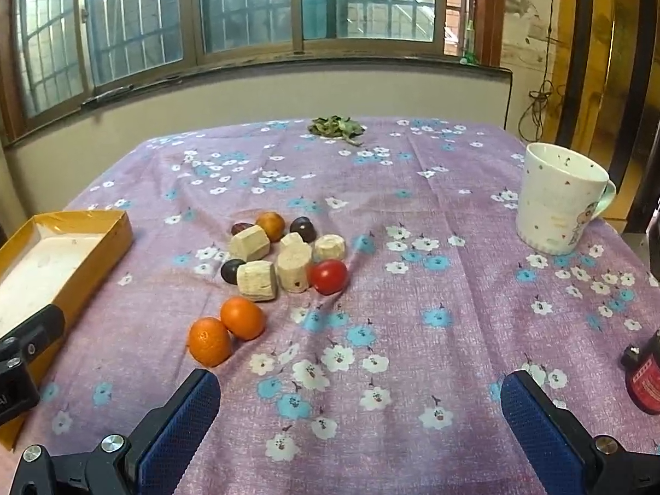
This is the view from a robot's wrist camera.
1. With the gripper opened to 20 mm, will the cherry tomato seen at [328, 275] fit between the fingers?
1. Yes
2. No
2
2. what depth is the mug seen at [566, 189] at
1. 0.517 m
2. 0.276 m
2
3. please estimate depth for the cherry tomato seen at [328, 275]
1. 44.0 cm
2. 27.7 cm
2
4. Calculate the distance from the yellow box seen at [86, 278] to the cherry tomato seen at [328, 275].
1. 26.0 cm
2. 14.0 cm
1
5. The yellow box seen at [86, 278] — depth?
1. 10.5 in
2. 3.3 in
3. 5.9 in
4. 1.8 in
1
